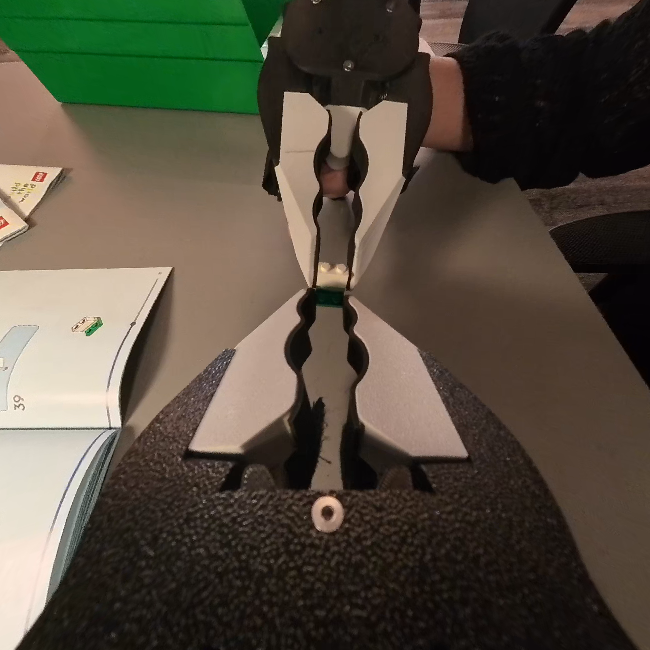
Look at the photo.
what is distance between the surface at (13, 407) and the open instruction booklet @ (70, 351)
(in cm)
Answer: 4.2cm
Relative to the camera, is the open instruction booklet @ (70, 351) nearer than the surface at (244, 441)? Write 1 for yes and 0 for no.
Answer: 0
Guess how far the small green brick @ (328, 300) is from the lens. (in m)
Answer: 0.146m
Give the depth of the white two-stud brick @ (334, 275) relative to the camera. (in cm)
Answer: 14.0cm
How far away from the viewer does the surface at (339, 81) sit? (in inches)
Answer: 5.8in
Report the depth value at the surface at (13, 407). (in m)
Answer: 0.161m
